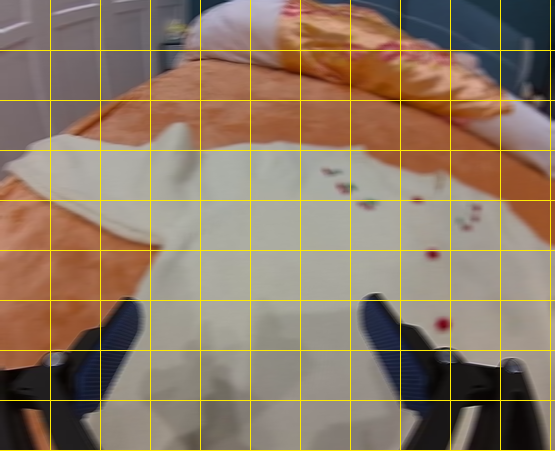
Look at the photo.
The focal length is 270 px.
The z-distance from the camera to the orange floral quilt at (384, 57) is 60.2 cm.
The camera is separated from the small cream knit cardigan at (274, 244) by 23.6 cm.
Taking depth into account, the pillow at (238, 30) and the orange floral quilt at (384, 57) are 43.6 cm apart.
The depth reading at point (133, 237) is 22.1 cm.
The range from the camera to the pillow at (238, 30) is 66.9 cm.
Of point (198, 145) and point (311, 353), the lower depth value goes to point (311, 353).
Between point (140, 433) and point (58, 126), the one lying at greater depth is point (58, 126).
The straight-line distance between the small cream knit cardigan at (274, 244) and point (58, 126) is 116.1 cm.
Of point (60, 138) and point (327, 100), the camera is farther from point (327, 100).
